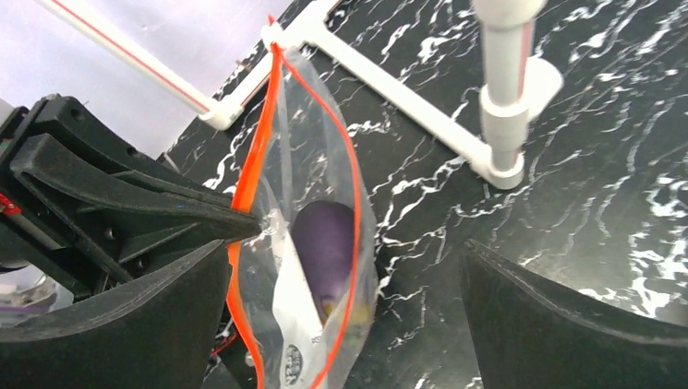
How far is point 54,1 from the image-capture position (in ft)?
1.216

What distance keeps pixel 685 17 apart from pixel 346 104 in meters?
0.380

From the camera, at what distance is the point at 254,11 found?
0.646 metres

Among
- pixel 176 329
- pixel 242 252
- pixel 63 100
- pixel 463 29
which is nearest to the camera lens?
pixel 176 329

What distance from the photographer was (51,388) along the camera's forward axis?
2.38 inches

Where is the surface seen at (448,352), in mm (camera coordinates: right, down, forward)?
(104, 158, 395)

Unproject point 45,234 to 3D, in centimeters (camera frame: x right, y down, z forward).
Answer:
(-13.9, 1.9, 18.6)

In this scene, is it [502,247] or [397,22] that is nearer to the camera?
[502,247]

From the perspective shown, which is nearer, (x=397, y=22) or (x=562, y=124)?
(x=562, y=124)

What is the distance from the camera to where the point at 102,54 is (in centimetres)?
53.6

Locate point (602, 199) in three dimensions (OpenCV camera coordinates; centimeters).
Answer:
(25.4, 0.5, 38.7)

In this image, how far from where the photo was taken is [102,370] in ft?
0.239

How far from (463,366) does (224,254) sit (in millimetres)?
325

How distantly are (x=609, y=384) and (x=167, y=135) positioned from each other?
0.688 m

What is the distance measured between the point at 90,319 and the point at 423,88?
0.478 metres

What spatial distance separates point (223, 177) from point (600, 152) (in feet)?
1.548

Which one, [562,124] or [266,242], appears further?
[562,124]

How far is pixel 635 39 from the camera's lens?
42.4 centimetres

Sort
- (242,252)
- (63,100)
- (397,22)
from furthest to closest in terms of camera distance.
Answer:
1. (397,22)
2. (242,252)
3. (63,100)

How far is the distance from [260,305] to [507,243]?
0.269 m

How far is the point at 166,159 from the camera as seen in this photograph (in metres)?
0.641

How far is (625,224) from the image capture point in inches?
14.66

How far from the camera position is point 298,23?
58.1 centimetres
